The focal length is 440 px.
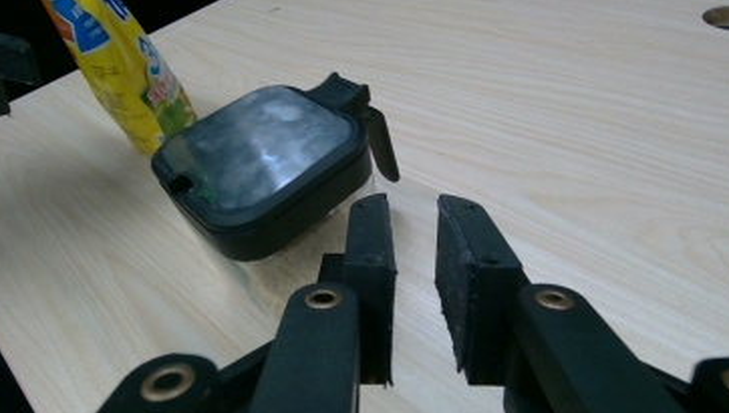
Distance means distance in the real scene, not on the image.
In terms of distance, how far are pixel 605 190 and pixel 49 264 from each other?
338 mm

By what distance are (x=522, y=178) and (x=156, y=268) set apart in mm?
224

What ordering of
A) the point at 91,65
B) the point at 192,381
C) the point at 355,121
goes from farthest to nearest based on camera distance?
the point at 91,65, the point at 355,121, the point at 192,381

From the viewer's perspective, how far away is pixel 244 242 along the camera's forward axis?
151 mm

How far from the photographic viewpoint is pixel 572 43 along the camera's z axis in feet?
1.184

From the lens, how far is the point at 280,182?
0.157 metres

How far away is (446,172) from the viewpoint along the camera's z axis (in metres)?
0.276

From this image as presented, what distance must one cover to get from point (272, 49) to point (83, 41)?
0.233 metres

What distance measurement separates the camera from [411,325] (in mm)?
206

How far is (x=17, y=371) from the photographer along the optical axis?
8.83 inches

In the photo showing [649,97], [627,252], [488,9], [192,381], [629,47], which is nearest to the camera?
[192,381]

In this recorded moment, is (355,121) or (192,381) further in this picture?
(355,121)

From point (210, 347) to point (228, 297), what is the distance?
29mm

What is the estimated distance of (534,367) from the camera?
0.062 metres

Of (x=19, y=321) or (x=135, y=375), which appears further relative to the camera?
(x=19, y=321)

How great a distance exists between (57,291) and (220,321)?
0.112m

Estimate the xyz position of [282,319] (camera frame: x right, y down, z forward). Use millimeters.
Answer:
(-12, 17, 66)

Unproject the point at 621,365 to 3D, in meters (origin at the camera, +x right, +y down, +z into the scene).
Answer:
(0.033, 0.020, 0.055)

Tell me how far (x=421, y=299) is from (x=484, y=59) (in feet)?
0.779

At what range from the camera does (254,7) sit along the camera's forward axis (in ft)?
1.767

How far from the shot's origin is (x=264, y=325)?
0.720 feet

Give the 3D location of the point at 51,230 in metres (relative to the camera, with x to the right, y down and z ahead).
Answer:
(-0.211, 0.016, 0.298)

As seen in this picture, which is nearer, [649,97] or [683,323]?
[683,323]
